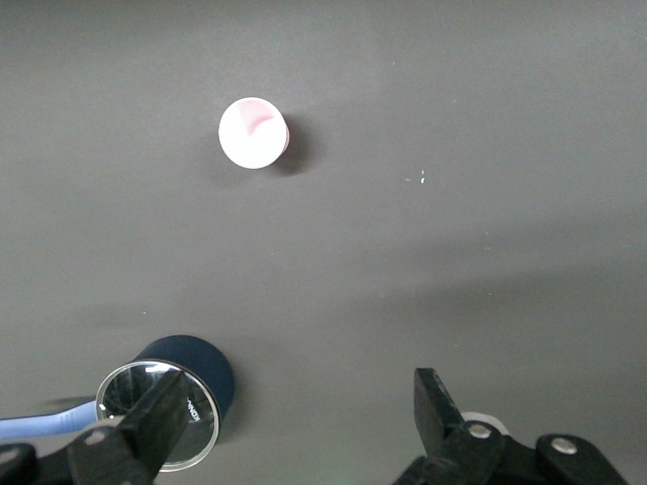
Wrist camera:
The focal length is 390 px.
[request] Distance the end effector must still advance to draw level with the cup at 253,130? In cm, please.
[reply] Around 35.0 cm.
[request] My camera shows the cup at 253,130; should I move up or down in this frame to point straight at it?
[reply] Up.
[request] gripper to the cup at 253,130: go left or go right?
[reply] Left.
